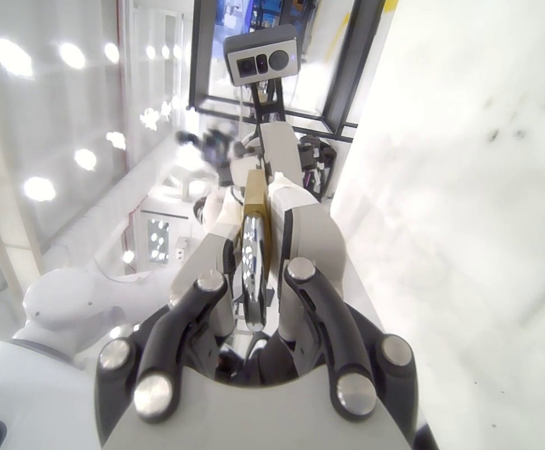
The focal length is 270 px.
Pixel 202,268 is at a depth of 9.5 cm.
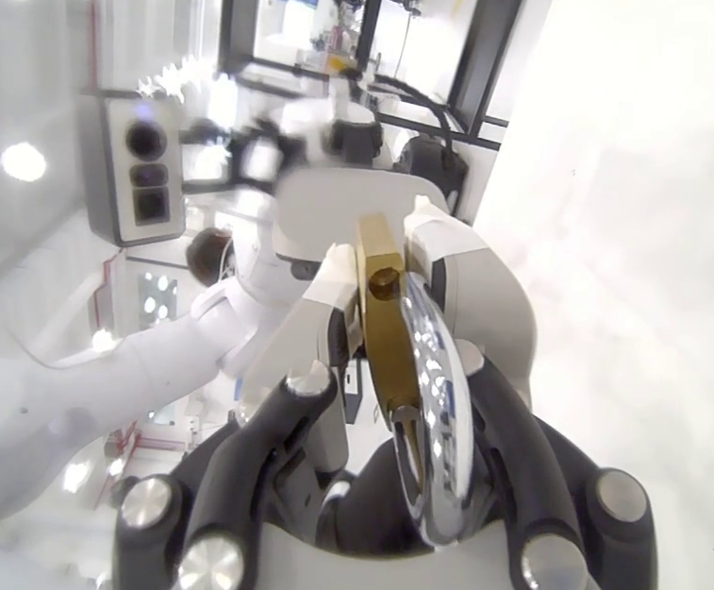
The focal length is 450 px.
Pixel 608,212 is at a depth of 30.5 cm.
